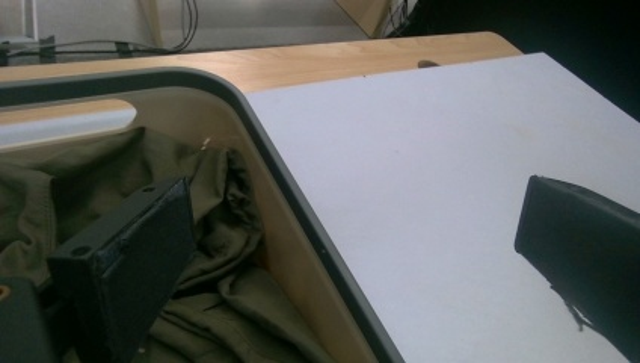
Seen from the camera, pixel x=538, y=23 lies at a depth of forty-four inches.
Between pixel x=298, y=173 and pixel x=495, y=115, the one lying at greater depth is pixel x=495, y=115.
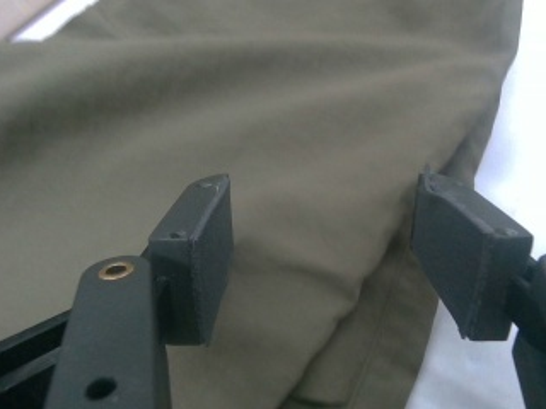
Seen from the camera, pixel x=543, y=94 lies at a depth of six inches.
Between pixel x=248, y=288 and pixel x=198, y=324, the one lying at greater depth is pixel x=248, y=288.
